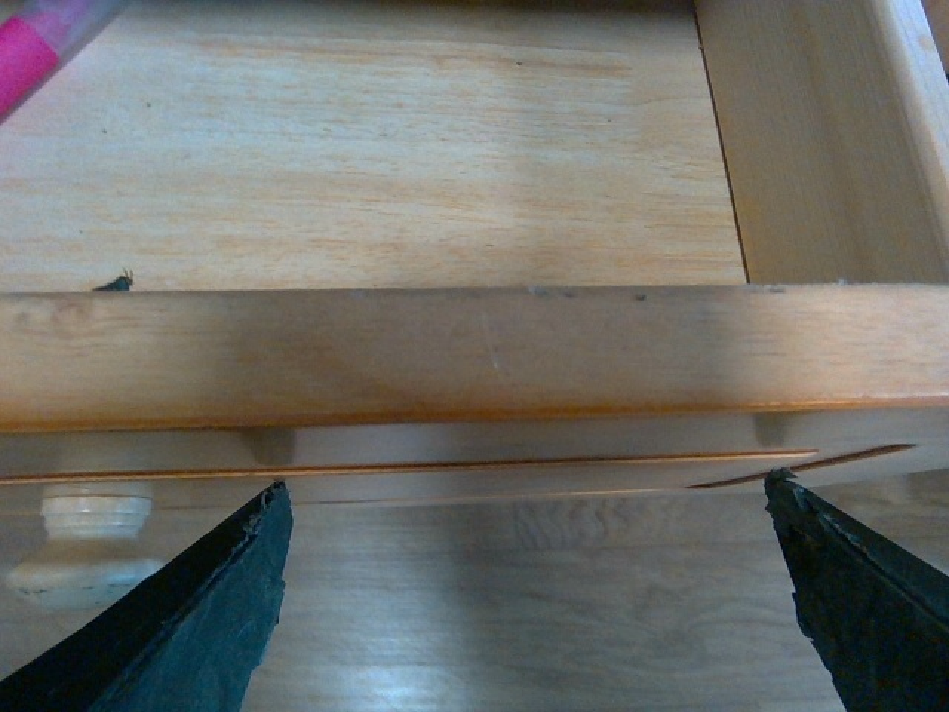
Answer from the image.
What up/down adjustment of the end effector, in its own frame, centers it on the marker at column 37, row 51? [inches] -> 2.4 in up
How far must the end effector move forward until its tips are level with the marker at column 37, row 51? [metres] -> 0.149 m
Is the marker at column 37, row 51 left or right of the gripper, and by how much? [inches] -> 6.2 in to the left
